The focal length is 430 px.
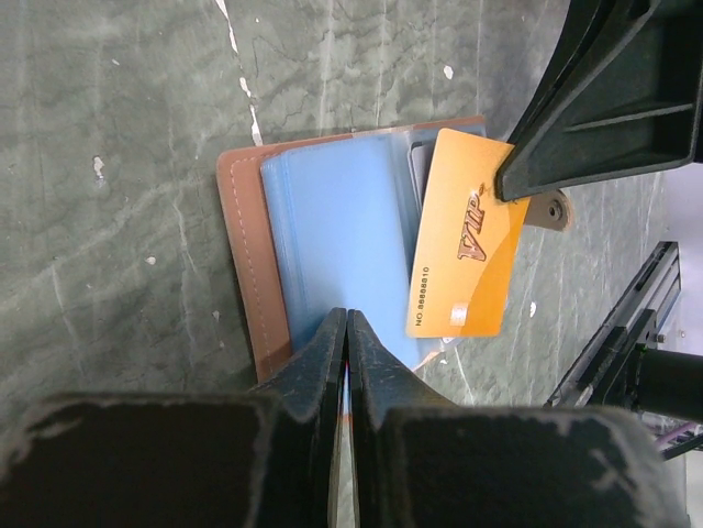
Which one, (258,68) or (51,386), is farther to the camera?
(258,68)

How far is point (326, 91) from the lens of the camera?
15.6cm

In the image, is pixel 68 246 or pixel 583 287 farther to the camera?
pixel 583 287

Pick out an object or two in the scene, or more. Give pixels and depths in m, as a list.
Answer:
- orange VIP card [461,248]: 0.184 m
- grey pockets [420,165]: 0.175 m

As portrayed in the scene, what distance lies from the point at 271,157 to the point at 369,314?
0.069m

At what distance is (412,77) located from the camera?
0.190m

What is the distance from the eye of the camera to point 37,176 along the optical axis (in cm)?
9.7

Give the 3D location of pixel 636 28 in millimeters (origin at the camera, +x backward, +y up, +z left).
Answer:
(-155, 87, -105)

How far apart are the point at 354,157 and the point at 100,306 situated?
92 mm

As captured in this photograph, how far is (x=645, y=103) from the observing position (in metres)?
0.176

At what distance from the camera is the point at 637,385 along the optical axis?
407mm

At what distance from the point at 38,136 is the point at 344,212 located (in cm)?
8.8

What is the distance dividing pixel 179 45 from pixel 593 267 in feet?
1.182

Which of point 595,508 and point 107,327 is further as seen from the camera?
point 107,327

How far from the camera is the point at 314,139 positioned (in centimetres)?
14.8

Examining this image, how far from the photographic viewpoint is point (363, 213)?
15.6 cm

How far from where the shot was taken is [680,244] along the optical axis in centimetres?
61.4

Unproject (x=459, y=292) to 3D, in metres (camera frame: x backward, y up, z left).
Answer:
(-0.188, -0.011, -0.048)
